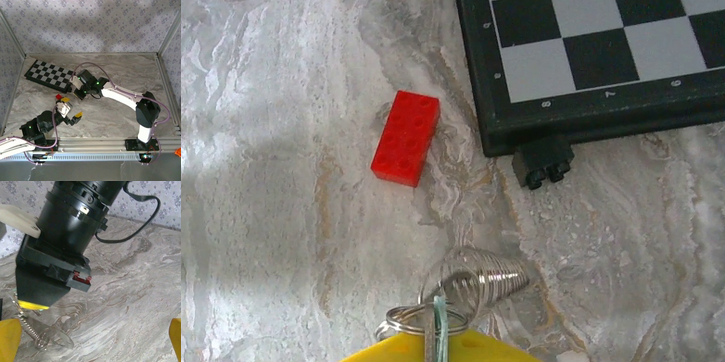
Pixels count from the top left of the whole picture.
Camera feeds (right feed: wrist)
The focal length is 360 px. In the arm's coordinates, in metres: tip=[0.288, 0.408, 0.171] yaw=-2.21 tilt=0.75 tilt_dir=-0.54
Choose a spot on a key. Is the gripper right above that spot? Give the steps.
Key: pixel (438, 330)
Going straight down, the gripper lands at: (453, 333)
Error right in the image ≈ 0.003 m
Error up in the image ≈ 0.005 m
Image right, in the arm's axes = (cos(yaw), sin(yaw)) = (cos(-2.21), sin(-2.21)) = (-0.597, -0.803)
Image up, in the arm's axes = (-sin(yaw), cos(yaw)) = (0.803, -0.597)
Move = error right * image right + error up * image up = 0.003 * (-0.597, -0.803) + 0.005 * (0.803, -0.597) = (0.002, -0.005) m
Target = tip + move = (0.288, 0.408) + (0.002, -0.005) = (0.290, 0.403) m
Distance to move = sqrt(0.002^2 + (-0.005)^2) = 0.005 m
Lined up (within 0.02 m)? 0.005 < 0.02, so yes
